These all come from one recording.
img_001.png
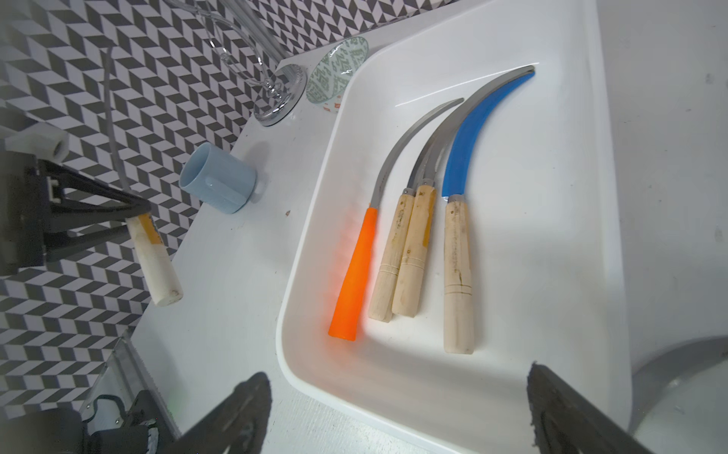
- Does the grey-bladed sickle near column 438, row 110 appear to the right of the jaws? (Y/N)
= Y
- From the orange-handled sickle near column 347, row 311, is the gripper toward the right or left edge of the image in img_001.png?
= right
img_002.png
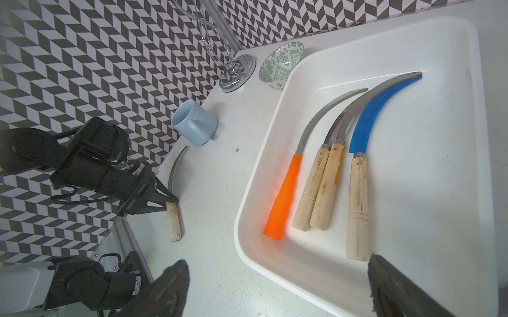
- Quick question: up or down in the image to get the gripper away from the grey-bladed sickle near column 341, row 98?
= down
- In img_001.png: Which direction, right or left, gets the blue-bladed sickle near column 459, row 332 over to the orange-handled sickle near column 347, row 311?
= left
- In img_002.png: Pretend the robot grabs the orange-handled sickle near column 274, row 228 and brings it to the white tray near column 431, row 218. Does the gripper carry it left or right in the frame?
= right
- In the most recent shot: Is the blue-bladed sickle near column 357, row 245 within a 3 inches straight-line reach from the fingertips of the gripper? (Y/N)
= N
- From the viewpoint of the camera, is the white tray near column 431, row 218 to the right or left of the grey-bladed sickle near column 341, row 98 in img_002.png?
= right
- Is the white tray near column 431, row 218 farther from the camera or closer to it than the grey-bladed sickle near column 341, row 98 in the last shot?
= closer
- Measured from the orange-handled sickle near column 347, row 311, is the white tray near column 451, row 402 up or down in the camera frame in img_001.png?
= down
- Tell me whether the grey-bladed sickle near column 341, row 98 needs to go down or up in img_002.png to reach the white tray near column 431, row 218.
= down
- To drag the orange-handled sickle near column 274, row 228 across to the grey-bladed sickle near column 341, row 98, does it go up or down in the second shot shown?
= up
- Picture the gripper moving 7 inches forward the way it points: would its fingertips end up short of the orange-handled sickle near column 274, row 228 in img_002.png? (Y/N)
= N
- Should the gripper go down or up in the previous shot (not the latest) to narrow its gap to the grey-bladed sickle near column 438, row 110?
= up
